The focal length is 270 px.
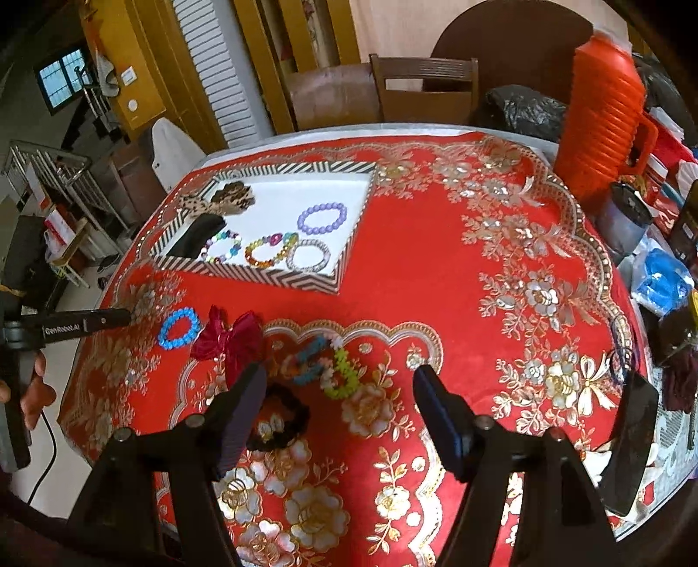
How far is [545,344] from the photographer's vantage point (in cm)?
20.9

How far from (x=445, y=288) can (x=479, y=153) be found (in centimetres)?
35.7

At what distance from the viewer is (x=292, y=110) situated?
3.086ft

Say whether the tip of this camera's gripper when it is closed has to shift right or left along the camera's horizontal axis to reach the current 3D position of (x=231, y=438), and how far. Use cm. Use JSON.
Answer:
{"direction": "left", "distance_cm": 3.6}

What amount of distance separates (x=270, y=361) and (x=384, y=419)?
0.124 metres

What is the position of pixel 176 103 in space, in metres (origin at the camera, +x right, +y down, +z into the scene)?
(-0.727, -0.877, 0.795)

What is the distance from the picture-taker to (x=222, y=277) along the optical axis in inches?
13.23

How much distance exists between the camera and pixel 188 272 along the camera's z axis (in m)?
0.359

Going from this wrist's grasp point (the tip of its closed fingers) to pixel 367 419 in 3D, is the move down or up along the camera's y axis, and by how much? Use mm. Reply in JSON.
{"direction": "down", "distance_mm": 68}

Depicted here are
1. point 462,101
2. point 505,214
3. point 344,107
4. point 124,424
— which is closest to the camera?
point 124,424

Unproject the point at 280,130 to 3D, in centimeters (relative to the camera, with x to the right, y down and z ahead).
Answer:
(-26.0, -76.5, 102.5)

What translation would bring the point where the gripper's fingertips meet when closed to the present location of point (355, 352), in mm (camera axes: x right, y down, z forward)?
(16, 15, 119)

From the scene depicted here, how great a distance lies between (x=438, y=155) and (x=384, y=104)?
1.701 ft

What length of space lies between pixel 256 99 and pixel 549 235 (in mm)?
1289

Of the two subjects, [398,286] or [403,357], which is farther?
[398,286]

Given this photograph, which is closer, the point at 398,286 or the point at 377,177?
the point at 398,286

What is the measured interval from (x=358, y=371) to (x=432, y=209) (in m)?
0.246

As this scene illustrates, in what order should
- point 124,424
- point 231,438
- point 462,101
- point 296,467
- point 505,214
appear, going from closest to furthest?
1. point 231,438
2. point 296,467
3. point 124,424
4. point 505,214
5. point 462,101

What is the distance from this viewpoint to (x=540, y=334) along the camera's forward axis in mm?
216

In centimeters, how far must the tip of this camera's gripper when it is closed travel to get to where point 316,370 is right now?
12.1

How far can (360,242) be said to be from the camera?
1.073 ft

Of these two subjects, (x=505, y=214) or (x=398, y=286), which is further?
(x=505, y=214)

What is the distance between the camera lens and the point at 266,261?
1.074 feet

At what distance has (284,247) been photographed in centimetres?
34.0

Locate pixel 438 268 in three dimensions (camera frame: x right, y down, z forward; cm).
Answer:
(11.4, -3.3, 28.5)

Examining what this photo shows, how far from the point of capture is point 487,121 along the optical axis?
641 millimetres

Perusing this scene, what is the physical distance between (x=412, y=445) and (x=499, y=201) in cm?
35.8
